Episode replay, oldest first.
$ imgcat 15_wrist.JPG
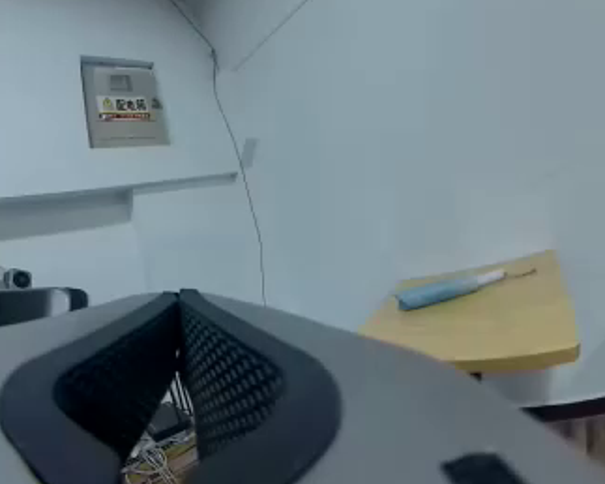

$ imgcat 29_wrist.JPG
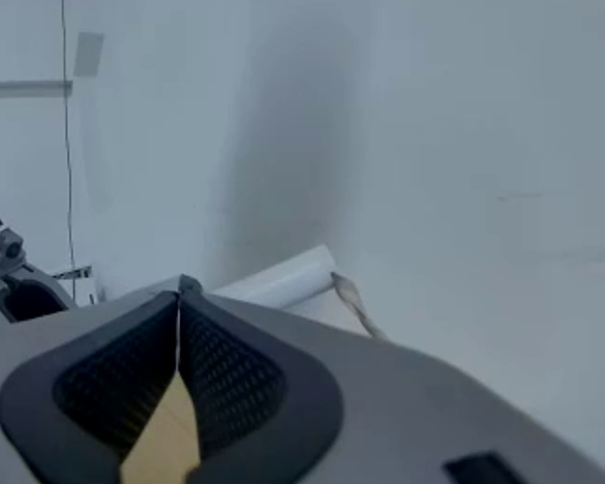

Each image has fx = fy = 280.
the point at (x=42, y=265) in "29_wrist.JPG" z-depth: 0.79 m
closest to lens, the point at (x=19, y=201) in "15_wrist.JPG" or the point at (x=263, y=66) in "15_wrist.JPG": the point at (x=19, y=201) in "15_wrist.JPG"
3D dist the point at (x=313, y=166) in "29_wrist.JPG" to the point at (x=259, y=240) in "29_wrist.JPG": 0.19 m
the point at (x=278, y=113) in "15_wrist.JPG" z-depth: 1.43 m
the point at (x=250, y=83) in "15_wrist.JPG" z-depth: 1.46 m
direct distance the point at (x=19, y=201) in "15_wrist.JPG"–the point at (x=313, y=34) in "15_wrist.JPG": 1.57 m
